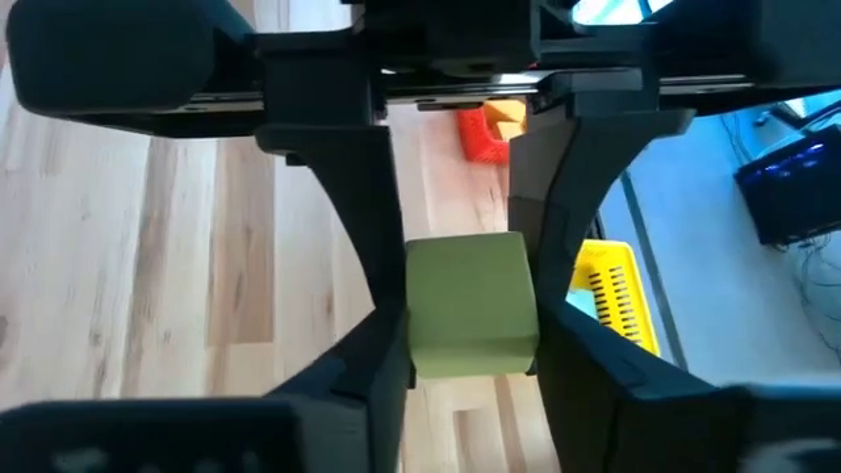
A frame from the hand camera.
Question: I'd like the distance from the camera to the yellow bin. (in centimetres) Answer in JSON.
Answer: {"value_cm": 42.7}

Question: depth of the green block
(in centimetres) Answer in JSON.
Answer: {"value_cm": 10.1}

Question: Could you tell me the width of the green block in centimetres? Answer in JSON.
Answer: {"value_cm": 2.8}

